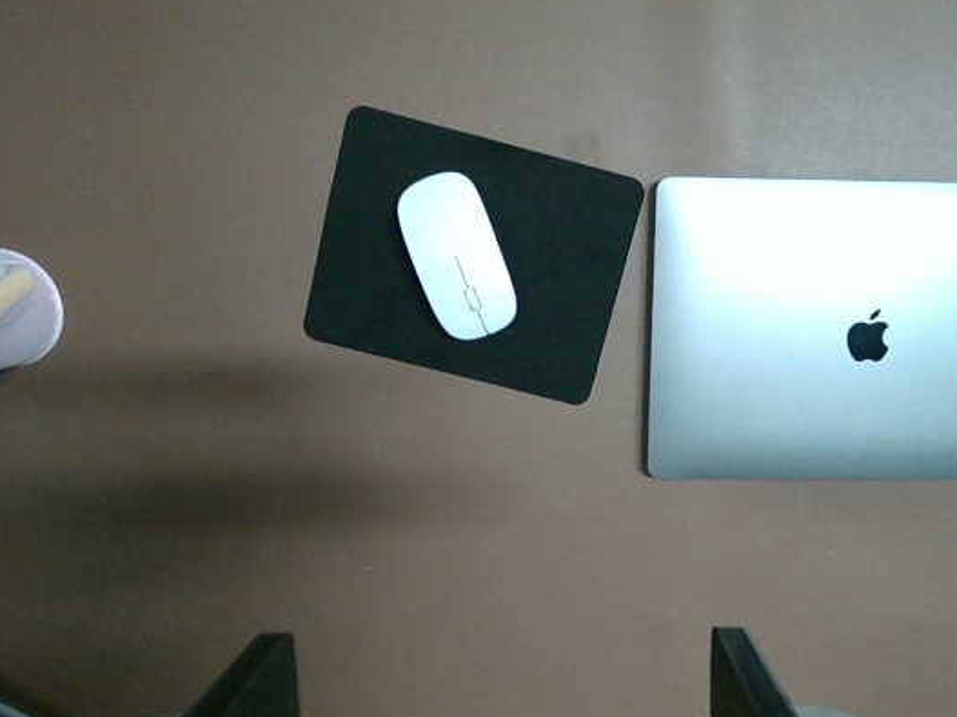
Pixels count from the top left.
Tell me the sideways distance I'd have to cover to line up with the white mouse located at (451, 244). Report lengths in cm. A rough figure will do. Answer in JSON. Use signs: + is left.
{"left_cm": 6}
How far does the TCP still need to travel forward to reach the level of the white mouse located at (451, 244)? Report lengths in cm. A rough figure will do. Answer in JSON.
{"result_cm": 31}
